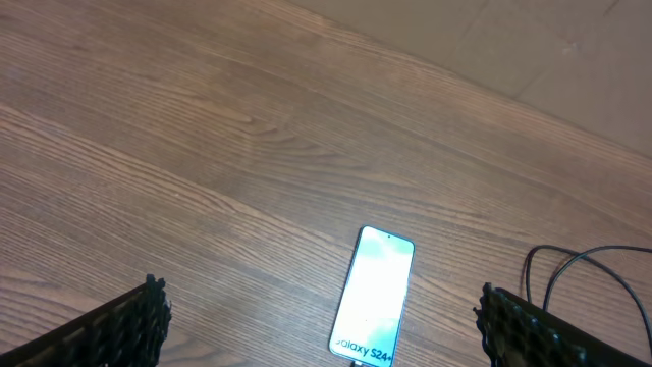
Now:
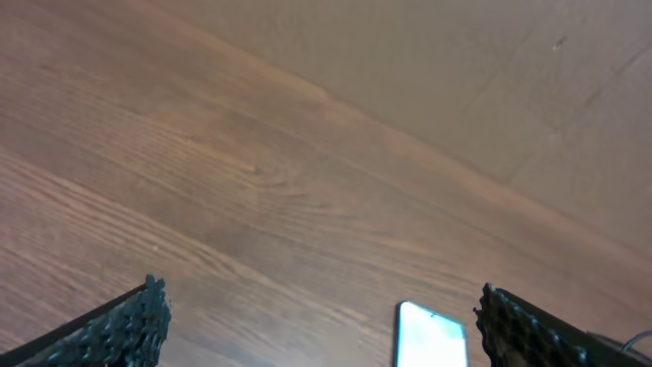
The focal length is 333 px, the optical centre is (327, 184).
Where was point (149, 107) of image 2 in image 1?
[161, 72]
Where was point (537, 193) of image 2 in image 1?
[549, 108]
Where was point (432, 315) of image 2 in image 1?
[389, 236]
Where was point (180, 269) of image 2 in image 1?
[195, 209]
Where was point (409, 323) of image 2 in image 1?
[365, 243]
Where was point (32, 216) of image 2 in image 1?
[96, 178]
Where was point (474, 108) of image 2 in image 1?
[476, 25]
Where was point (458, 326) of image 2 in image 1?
[410, 244]
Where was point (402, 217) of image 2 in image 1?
[384, 150]
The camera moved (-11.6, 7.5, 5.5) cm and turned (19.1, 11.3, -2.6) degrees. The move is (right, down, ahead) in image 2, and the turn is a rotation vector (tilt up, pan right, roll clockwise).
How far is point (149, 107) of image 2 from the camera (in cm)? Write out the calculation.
In image 1: (161, 72)
Lens distortion: small
Corrected for the turn = (161, 72) rotated by (-19.1, -11.3, 2.6) degrees = (86, 172)
Disparity in y = 172 - 107 = 65 px
Pixels from centre = 172 - 184 = -12 px
Depth = (focal length * move down - pixels from centre * move ahead) / disparity = (333 * 7.5 - (-12) * 5.5) / 65 = (2497.5 - (-66)) / 65 = 2563.5 / 65 = 39.4 cm
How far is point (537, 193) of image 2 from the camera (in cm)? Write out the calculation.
In image 1: (549, 108)
Lens distortion: small
Corrected for the turn = (549, 108) rotated by (-19.1, -11.3, 2.6) degrees = (462, 230)
Disparity in x = 462 - 537 = -75 px
Pixels from centre = 462 - 327 = 135 px
Depth = (focal length * move right - pixels from centre * move ahead) / disparity = (333 * (-11.6) - 135 * 5.5) / (-75) = (-3862.8 - 742.5) / (-75) = -4605.3 / (-75) = 61.4 cm
